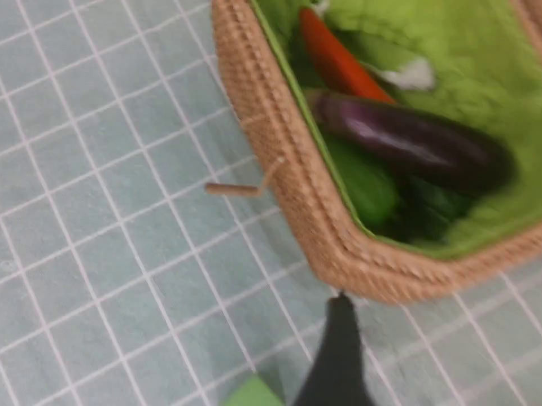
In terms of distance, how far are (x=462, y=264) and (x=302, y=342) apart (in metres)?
0.16

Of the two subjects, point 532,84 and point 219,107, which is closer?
point 532,84

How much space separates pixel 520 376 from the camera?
14.55 inches

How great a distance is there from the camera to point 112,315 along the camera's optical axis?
0.38 metres

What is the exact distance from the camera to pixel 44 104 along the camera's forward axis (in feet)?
1.42

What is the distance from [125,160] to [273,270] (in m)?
0.15

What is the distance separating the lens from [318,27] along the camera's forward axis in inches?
15.24

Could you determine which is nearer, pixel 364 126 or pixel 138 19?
pixel 364 126

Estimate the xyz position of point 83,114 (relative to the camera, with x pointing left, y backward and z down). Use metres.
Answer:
(0.155, -0.429, -0.073)

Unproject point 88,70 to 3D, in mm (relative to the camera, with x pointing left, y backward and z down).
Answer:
(154, -440, -112)

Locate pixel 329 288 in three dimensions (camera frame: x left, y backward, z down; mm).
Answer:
(-45, -386, 65)

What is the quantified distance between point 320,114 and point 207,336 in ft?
0.60

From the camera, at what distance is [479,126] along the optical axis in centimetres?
36.3

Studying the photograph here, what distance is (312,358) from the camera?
1.226 feet

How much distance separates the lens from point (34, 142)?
42.3 cm

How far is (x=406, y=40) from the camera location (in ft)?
1.29

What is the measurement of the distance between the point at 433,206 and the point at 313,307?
116 mm

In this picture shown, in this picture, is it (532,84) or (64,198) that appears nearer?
(532,84)

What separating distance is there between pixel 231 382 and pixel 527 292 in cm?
23.2

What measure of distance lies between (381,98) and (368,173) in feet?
0.18

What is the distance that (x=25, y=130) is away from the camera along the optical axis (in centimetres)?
42.6
